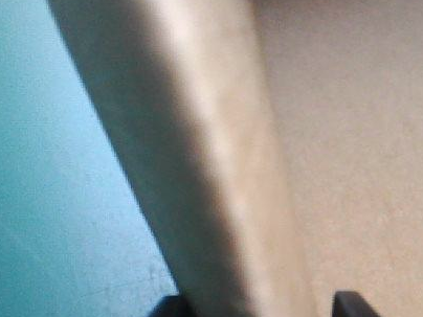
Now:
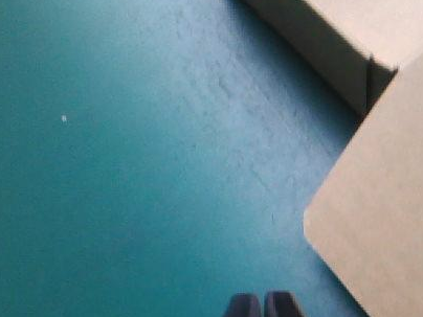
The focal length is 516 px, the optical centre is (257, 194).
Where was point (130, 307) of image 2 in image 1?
out of view
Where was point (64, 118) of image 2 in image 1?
out of view
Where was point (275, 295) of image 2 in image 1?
on the gripper
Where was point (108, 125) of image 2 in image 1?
out of view
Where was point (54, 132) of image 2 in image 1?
out of view
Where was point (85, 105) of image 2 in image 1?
out of view
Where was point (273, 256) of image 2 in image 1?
out of view
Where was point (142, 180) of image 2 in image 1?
out of view
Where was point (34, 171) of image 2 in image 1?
out of view
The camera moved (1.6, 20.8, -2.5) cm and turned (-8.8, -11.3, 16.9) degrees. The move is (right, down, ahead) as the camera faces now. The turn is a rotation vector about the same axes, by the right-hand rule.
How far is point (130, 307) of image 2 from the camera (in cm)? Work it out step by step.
In image 1: out of view, so can't triangulate
Estimated depth ≈ 36.5 cm
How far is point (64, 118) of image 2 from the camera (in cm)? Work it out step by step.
In image 1: out of view, so can't triangulate
Estimated depth ≈ 41.3 cm
